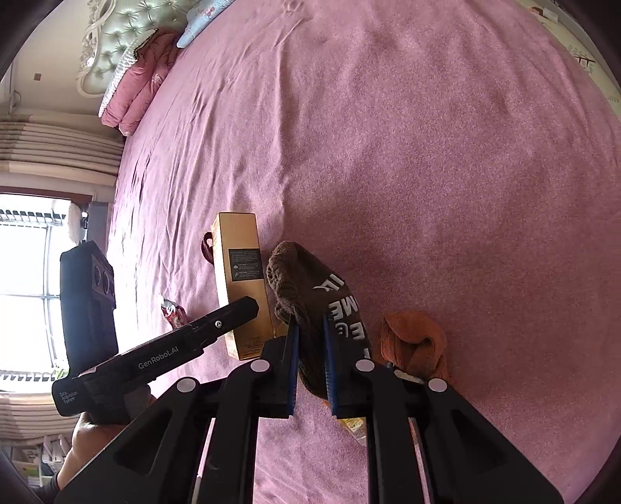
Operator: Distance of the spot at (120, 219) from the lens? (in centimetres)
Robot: 89.0 centimeters
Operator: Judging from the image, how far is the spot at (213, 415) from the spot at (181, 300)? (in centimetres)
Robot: 35.2 centimeters
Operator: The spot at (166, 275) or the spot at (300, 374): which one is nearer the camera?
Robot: the spot at (300, 374)
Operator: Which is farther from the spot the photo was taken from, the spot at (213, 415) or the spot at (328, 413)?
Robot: the spot at (328, 413)
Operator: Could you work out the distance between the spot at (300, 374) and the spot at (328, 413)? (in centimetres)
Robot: 10.7 centimeters
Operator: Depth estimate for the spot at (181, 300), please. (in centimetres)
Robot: 36.1 centimeters
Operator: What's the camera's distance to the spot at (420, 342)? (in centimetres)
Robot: 12.3 centimeters
